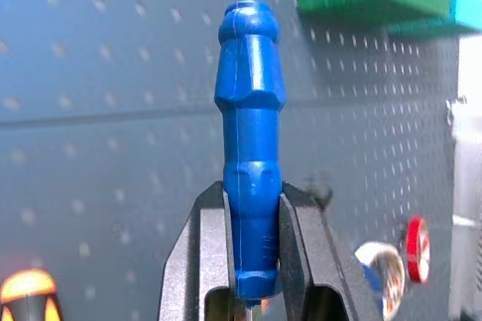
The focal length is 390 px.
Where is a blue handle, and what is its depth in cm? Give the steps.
Pixel: (250, 98)
Opposite edges: (250, 0), (250, 298)
Size in the image = 298 - 0 = 298 px
True size ≈ 13.5 cm
Depth = focal length * true size / size in the image = 390 * 13.5 / 298 = 17.7 cm
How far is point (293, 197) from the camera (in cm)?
16.8
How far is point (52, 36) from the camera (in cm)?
19.0
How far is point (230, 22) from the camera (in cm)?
17.7
